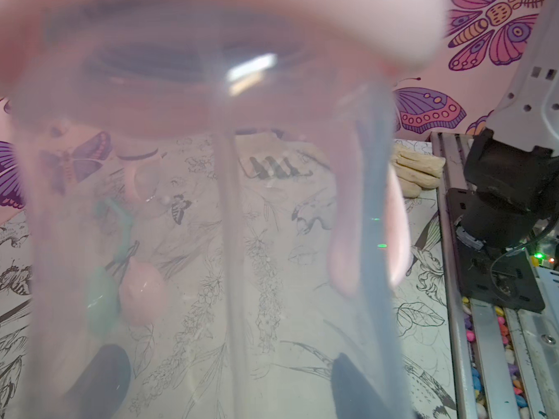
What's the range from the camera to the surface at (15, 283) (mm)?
346 mm
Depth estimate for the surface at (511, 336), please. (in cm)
34.8 cm
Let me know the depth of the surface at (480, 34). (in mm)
555 mm
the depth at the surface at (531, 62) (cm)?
29.7 cm
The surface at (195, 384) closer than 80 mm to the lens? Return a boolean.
False
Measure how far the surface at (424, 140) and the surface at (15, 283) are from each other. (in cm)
81.1 cm
